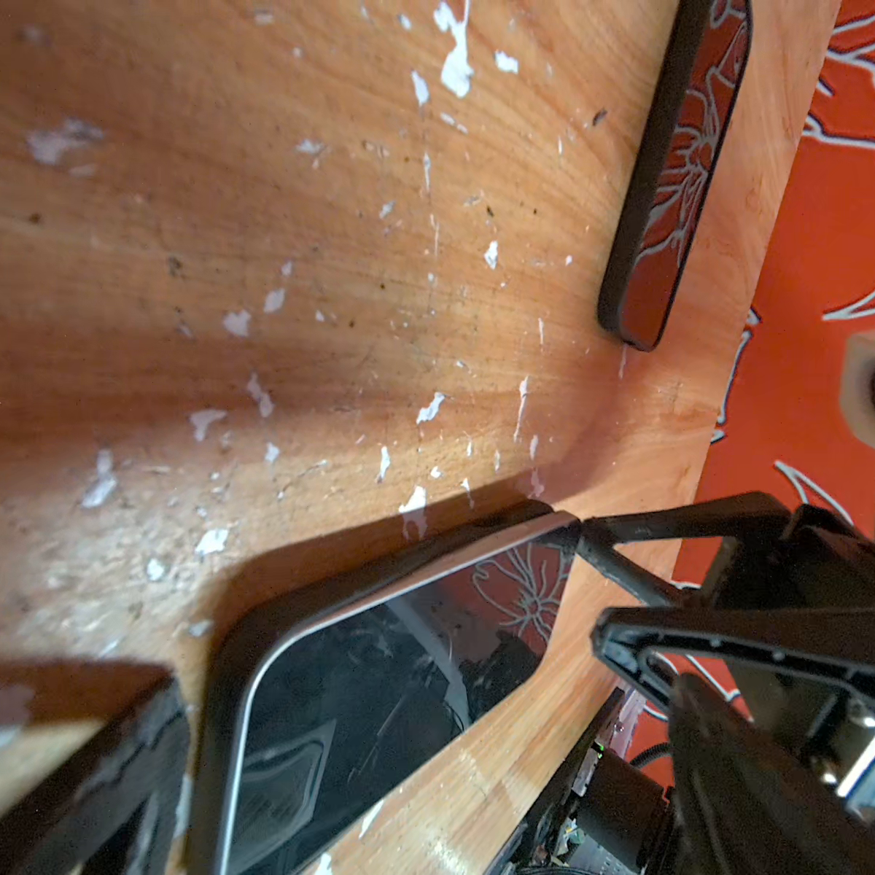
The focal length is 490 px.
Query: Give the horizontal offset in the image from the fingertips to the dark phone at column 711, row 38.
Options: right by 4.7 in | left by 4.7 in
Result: right by 4.7 in
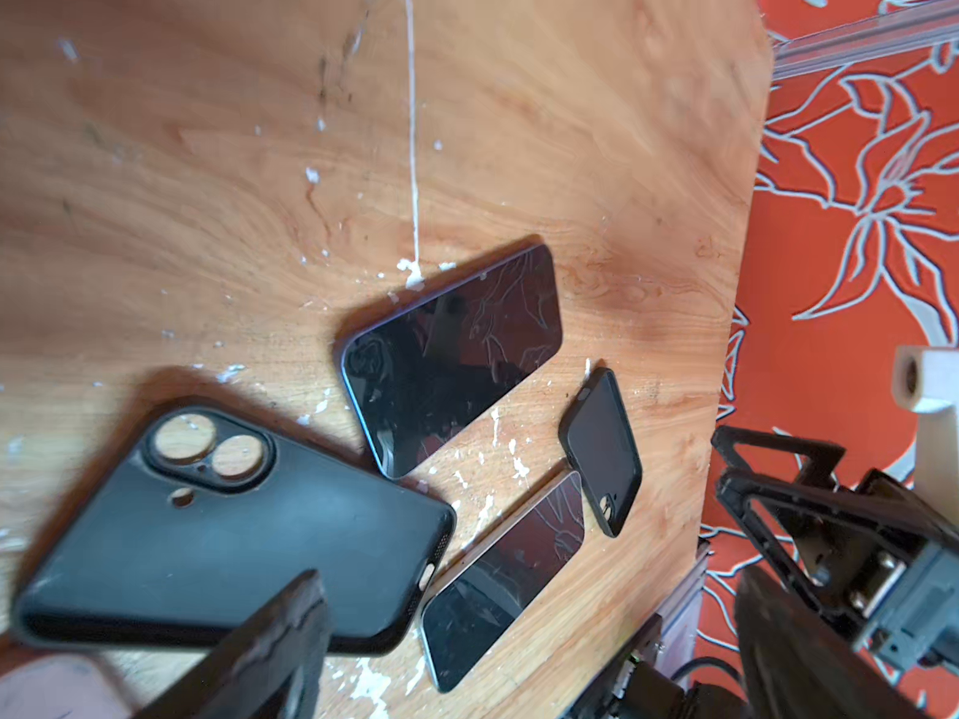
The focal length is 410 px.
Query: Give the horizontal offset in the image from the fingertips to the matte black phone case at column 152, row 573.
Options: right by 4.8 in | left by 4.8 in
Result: left by 4.8 in
